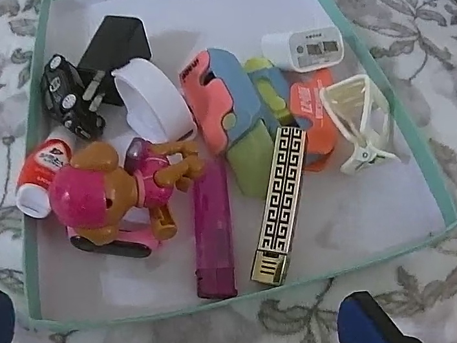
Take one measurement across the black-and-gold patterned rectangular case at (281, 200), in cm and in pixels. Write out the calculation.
True size ≈ 8.1 cm
Endpoints: (267, 285), (295, 126)
Size in the image = √((295 - 267)² + (285 - 126)²) = 161 px
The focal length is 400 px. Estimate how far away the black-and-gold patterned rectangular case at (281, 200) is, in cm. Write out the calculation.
Depth = focal length · true size / size in the image = 400 · 8.1 / 161 = 20.1 cm
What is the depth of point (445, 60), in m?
0.27
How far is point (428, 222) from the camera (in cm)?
20.3
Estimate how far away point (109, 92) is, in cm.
25.9
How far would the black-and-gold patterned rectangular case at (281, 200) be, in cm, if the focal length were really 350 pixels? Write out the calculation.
Depth = focal length · true size / size in the image = 350 · 8.1 / 161 = 17.6 cm
